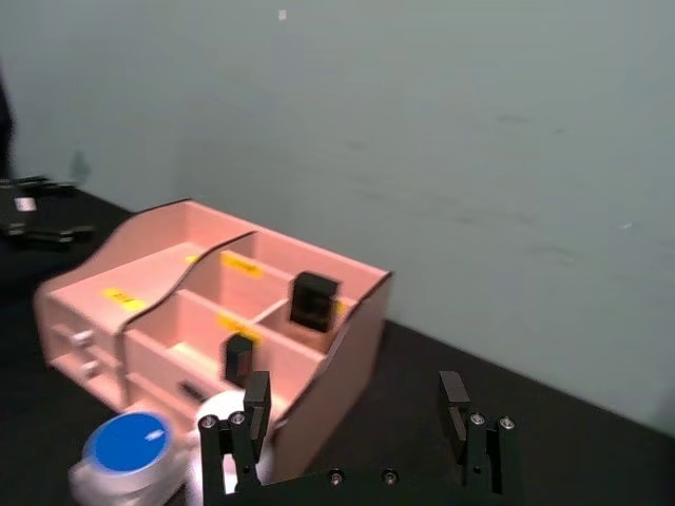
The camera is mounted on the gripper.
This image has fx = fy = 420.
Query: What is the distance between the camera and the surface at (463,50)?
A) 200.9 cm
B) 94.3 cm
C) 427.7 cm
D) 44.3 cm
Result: D) 44.3 cm
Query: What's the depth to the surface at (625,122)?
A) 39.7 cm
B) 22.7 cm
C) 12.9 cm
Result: A) 39.7 cm
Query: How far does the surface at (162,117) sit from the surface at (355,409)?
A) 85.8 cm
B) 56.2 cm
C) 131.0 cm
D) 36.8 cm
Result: B) 56.2 cm
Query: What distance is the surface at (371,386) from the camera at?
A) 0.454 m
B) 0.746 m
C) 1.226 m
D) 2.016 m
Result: A) 0.454 m
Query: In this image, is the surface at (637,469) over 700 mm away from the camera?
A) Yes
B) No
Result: B) No
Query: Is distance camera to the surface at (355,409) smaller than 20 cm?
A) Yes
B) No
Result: B) No
